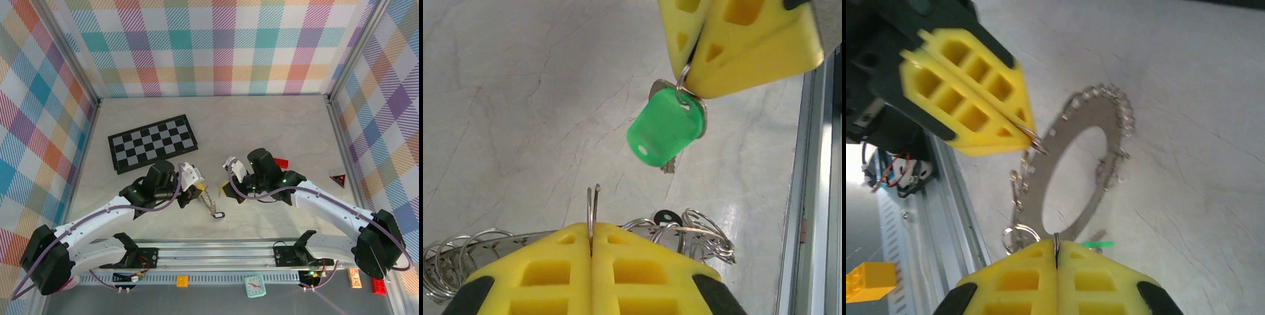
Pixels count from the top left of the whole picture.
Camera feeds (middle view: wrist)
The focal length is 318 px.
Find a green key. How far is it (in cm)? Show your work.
Pixel: (667, 134)
Opposite edges: (641, 112), (691, 143)
Apparent span = √((691 − 641)² + (143 − 112)²) = 59 px
Physical span ≈ 2.0 cm
Distance from the camera = focal length × physical span / apparent span = 318 × 2.0 / 59 = 10.8 cm
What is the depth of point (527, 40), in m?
0.320
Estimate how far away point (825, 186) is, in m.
0.265
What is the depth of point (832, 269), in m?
0.231
